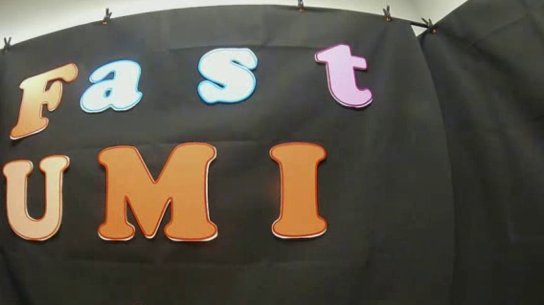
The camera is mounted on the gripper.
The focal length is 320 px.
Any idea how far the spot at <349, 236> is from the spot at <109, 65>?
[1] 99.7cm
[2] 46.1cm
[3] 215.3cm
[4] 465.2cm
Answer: 1
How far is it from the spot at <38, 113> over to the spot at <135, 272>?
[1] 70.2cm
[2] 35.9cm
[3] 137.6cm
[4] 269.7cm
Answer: 1
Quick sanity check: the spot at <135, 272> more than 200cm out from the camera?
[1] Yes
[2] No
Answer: 2
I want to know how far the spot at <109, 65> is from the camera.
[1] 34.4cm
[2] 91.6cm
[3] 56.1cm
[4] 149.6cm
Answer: 2
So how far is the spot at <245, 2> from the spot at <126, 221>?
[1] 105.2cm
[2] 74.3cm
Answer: 1
